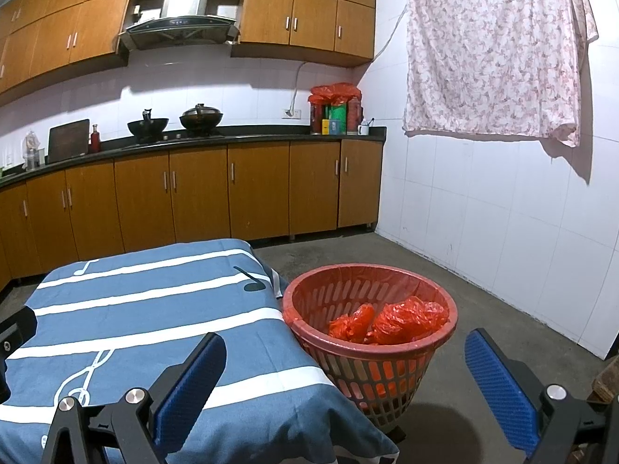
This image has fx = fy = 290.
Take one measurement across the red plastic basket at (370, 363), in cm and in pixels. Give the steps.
Physical size ~ 24.0 cm
Edge pixels: (285, 297), (428, 367)
Apparent size = sqrt((428 - 285)**2 + (367 - 297)**2) = 159 px
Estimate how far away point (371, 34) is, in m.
1.874
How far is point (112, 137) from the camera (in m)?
1.502
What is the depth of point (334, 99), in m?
2.077
